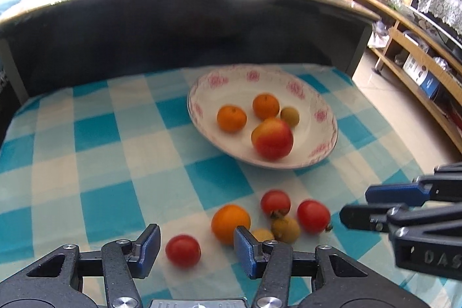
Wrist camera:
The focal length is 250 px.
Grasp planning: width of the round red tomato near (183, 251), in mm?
26mm
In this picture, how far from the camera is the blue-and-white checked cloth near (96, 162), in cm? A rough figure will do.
25cm
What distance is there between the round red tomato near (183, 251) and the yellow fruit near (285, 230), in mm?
88mm
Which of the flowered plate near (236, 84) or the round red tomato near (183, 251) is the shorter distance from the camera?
the round red tomato
